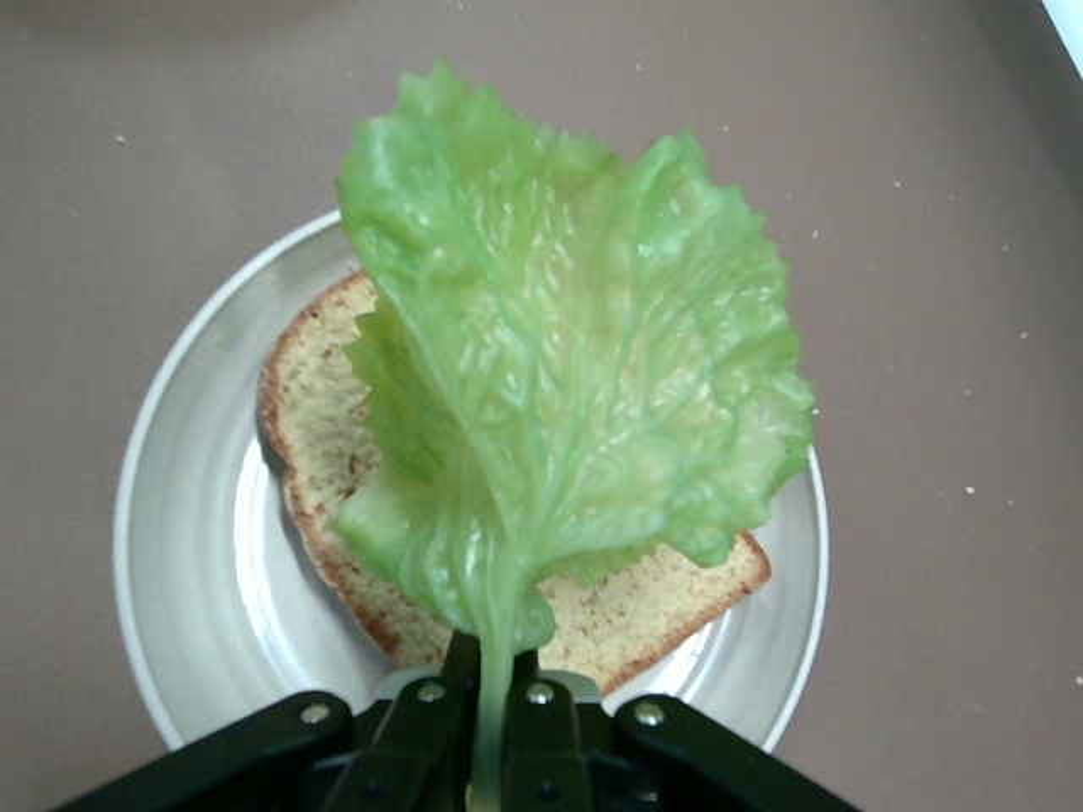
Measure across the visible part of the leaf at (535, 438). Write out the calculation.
Physical size ≈ 9.4 cm
Edges: (374, 436), (809, 443)
Apparent size = √((809 − 374)² + (443 − 436)²) = 435 px
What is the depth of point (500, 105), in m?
0.128
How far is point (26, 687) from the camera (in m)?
0.161
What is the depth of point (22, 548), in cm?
16.8
